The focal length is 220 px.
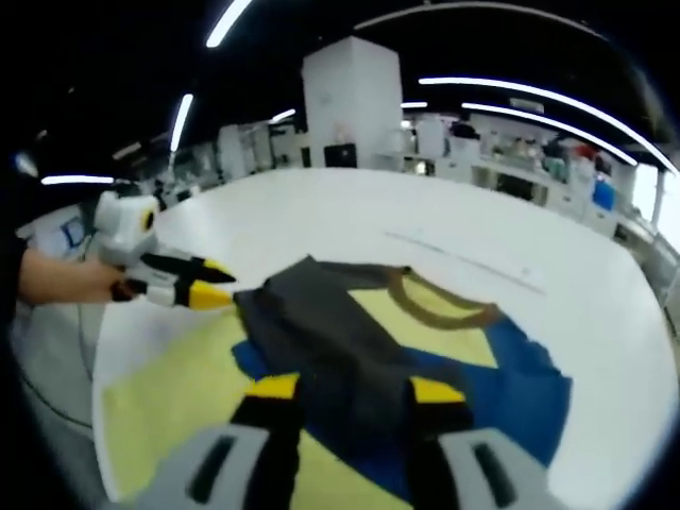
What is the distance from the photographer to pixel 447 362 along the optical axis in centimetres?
16.8

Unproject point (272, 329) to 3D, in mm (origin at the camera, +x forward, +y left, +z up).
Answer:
(209, 76, -55)

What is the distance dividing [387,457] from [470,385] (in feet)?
0.285

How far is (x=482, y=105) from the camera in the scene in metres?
3.825

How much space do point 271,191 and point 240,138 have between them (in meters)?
5.261

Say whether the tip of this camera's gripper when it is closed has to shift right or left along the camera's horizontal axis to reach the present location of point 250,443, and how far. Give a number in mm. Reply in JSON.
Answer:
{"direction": "left", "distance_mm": 44}

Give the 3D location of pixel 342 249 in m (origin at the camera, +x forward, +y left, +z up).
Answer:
(0.360, 0.011, 0.042)

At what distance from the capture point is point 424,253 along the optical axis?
0.332m

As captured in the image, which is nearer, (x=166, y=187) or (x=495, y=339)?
(x=495, y=339)

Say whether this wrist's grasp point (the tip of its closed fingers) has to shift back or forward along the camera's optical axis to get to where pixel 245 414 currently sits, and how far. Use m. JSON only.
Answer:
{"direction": "back", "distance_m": 0.057}

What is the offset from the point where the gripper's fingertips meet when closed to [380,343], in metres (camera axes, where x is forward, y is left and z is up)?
(0.065, -0.017, -0.006)

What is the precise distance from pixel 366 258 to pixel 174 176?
5.748 metres

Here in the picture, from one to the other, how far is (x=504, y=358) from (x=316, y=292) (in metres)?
0.216

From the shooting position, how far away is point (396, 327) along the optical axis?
0.209 m

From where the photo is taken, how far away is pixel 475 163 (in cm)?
173.0

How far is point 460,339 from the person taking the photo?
0.187 m

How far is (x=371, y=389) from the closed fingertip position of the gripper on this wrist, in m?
0.034

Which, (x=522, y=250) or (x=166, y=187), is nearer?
(x=522, y=250)

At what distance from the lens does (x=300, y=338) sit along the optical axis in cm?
20.1

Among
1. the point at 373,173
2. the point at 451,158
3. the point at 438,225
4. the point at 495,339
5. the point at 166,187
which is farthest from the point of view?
the point at 166,187

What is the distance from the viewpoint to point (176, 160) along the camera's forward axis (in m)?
3.554

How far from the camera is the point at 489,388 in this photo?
0.453 ft

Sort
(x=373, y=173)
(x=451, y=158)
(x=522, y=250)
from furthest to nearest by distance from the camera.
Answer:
(x=451, y=158) → (x=373, y=173) → (x=522, y=250)

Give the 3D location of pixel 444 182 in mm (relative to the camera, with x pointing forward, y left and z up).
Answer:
(801, -391, 381)

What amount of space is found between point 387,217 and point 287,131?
18.692ft

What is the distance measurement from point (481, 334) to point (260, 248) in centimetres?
37.5

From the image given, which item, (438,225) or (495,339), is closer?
(495,339)
